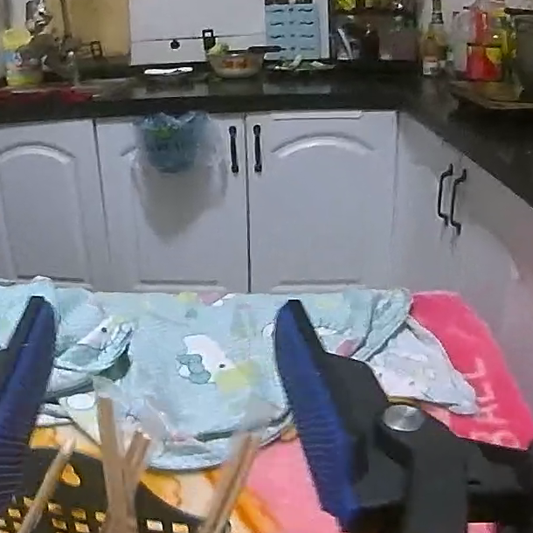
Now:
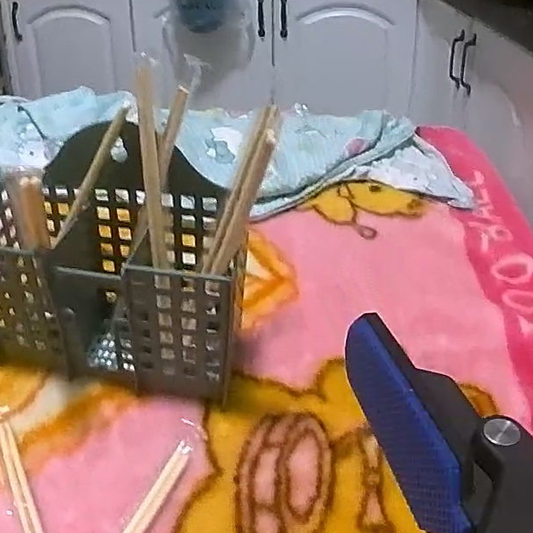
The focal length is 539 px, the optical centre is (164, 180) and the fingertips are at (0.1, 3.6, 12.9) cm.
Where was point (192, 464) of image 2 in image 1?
out of view
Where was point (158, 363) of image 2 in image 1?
out of view
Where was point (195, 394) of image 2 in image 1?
out of view
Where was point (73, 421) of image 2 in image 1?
out of view
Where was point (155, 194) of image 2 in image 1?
[119, 520]
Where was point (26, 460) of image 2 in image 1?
out of view
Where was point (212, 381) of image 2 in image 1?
out of view
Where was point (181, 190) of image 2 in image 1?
[148, 515]
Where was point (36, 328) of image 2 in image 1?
out of view
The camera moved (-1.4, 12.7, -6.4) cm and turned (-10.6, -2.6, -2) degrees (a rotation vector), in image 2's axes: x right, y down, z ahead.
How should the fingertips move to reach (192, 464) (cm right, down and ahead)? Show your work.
In image 1: out of view, so can't triangulate
Estimated depth ≈ 28.9 cm
Right of the camera ≈ 1.7 cm
Down from the camera ≈ 16.9 cm
Offset = (right, down, depth) - fingertips = (1.7, 16.9, 28.9) - (0.1, 3.6, 12.9) = (1.6, 13.3, 16.0) cm
Between the fingers? no
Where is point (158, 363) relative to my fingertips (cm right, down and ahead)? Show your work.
In image 1: out of view, so can't triangulate
Estimated depth ≈ 32.8 cm
Right of the camera ≈ -0.4 cm
Down from the camera ≈ 11.6 cm
Offset = (right, down, depth) - fingertips = (-0.4, 11.6, 32.8) - (0.1, 3.6, 12.9) = (-0.5, 8.0, 19.9) cm
Between the fingers? no
